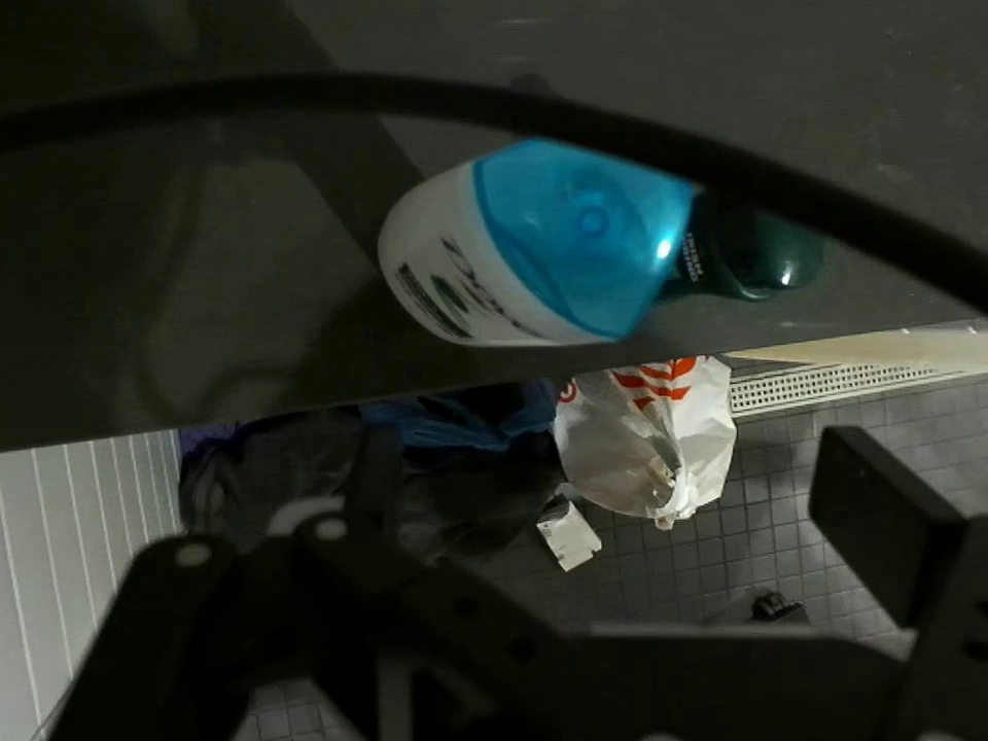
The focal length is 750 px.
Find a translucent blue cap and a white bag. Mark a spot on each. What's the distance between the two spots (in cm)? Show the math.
Translucent blue cap: at (586, 214), depth ≈ 15.4 cm
White bag: at (645, 425), depth ≈ 113.4 cm
Difference across the image ≈ 26.6 cm
Depth difference = 113.4 - 15.4 = 98.0 cm
Distance = √(difference across the image² + depth difference²) = √(26.6² + 98.0²) = 101.5 cm
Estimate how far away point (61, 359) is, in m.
0.337
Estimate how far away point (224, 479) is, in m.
1.255
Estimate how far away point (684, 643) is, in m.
0.094
